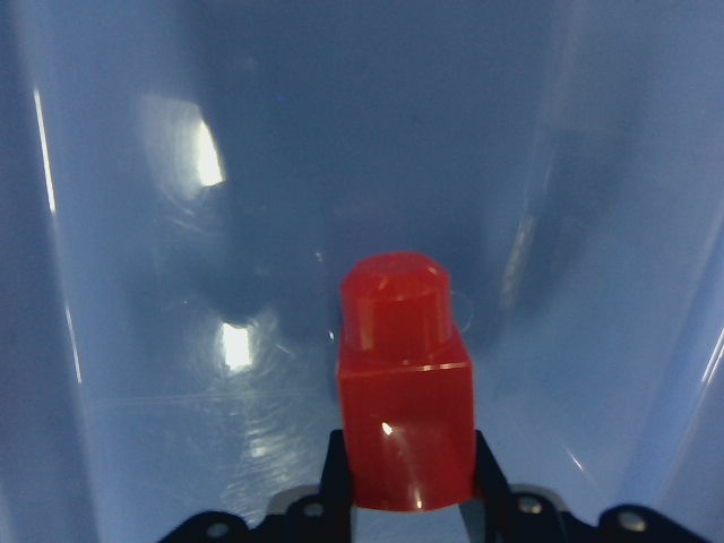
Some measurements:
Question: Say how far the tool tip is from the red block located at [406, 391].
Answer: Something like 4.4 cm.

